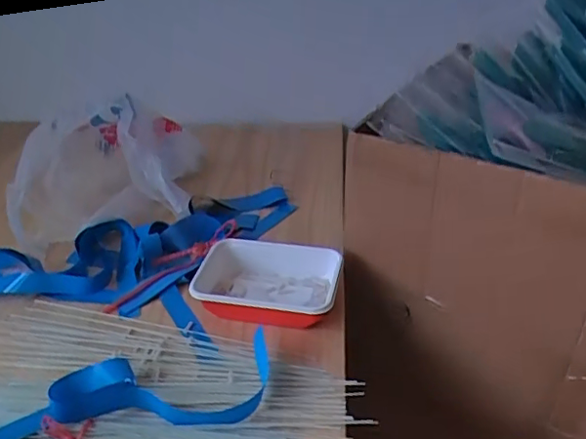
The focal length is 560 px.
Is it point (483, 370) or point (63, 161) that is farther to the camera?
point (63, 161)

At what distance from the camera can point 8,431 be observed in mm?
530

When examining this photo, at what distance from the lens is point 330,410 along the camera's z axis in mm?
545

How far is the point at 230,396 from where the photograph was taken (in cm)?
56.4

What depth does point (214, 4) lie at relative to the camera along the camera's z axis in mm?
717

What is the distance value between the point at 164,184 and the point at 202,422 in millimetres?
377

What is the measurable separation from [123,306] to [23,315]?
4.59 inches

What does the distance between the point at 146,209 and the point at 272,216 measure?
195mm

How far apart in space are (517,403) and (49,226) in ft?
2.215

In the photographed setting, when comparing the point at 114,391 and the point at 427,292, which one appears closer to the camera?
the point at 114,391

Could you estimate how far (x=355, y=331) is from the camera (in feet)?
2.450

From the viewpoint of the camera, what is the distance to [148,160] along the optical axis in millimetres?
788

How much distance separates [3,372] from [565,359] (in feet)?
1.991

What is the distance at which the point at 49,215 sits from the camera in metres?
0.816

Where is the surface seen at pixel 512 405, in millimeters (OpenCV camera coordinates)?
(263, 223, 669)

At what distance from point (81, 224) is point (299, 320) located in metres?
0.389

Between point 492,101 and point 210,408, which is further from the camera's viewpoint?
point 210,408

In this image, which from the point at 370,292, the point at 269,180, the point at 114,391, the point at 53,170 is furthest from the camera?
the point at 269,180

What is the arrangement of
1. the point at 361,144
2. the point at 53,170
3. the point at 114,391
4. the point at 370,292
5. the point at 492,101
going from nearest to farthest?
1. the point at 492,101
2. the point at 114,391
3. the point at 361,144
4. the point at 370,292
5. the point at 53,170

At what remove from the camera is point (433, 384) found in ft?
2.378

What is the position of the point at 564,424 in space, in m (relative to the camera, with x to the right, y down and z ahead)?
(0.312, 0.237, 0.642)

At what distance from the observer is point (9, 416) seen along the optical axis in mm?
545

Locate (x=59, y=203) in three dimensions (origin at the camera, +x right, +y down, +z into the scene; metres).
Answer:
(-0.339, -0.023, 0.814)
